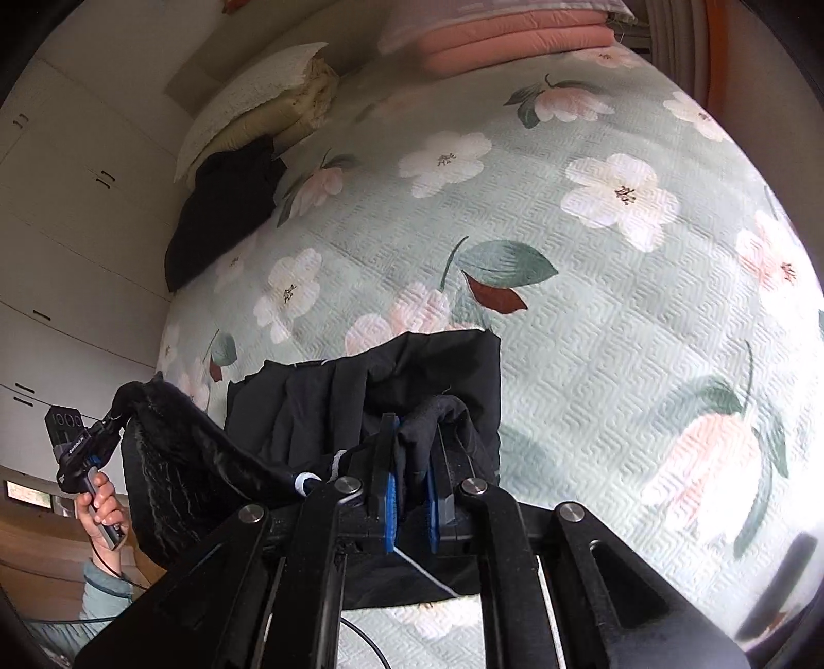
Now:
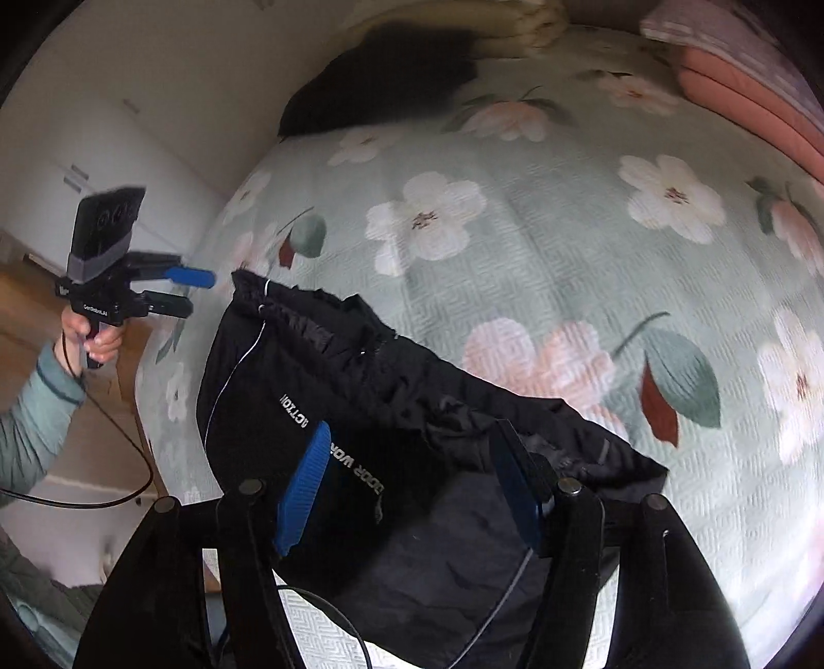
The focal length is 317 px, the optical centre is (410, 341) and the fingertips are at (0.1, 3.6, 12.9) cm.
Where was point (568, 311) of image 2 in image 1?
[397, 285]
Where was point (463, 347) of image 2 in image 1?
[345, 351]
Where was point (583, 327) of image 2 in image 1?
[411, 287]
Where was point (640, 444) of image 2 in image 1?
[495, 326]
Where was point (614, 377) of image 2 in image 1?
[449, 300]
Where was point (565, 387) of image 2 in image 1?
[419, 330]
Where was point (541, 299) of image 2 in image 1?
[378, 290]
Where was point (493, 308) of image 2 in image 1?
[351, 316]
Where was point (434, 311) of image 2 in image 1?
[319, 343]
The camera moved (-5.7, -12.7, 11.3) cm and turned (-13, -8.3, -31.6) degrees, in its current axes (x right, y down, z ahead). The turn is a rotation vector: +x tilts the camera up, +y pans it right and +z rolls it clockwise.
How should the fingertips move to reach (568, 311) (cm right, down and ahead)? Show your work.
In image 1: (397, 285)
Lens distortion: small
With the camera's turn undone = (397, 285) rotated by (13, 8.3, 31.6) degrees = (496, 224)
Disparity in y = 224 - 311 = -87 px
Pixels from centre = 224 - 341 = -117 px
Depth = (focal length * move down - pixels from centre * move ahead) / disparity = (317 * (-12.7) - (-117) * 11.3) / (-87) = (-4025.9 - (-1322.1)) / (-87) = -2703.8 / (-87) = 31.1 cm
Right of the camera ≈ 17.0 cm
Down from the camera ≈ -3.3 cm
Offset = (right, down, depth) - fingertips = (17.0, -3.3, 31.1) - (0.1, 3.6, 12.9) = (16.9, -6.9, 18.2) cm
Would closing now pinch that exact spot? no
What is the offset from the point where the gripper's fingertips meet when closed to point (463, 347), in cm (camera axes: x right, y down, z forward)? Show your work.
In image 1: (345, 351)
Lens distortion: small
With the camera's turn undone = (345, 351) rotated by (13, 8.3, 31.6) degrees = (413, 258)
Disparity in y = 258 - 347 = -89 px
Pixels from centre = 258 - 341 = -83 px
Depth = (focal length * move down - pixels from centre * move ahead) / disparity = (317 * (-12.7) - (-83) * 11.3) / (-89) = (-4025.9 - (-937.9)) / (-89) = -3088 / (-89) = 34.7 cm
Right of the camera = (x - centre x) * depth / focal length = (463 - 410) * 34.7 / 317 = 5.8 cm
Down from the camera = (y - centre y) * depth / focal length = (347 - 341) * 34.7 / 317 = 0.7 cm
Offset = (right, down, depth) - fingertips = (5.8, 0.7, 34.7) - (0.1, 3.6, 12.9) = (5.7, -2.9, 21.8) cm
Would closing now pinch that exact spot? no
